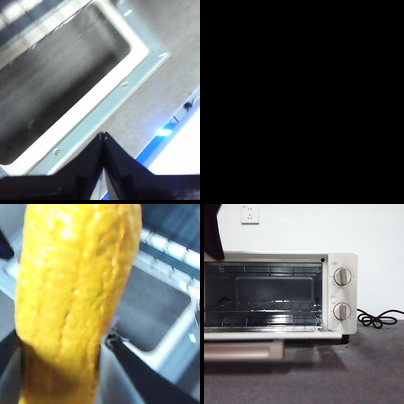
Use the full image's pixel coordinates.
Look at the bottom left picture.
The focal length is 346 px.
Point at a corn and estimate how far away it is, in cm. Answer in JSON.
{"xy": [75, 281], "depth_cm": 10.2}
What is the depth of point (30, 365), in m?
0.117
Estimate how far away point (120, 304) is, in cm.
47.6
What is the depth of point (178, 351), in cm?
41.3
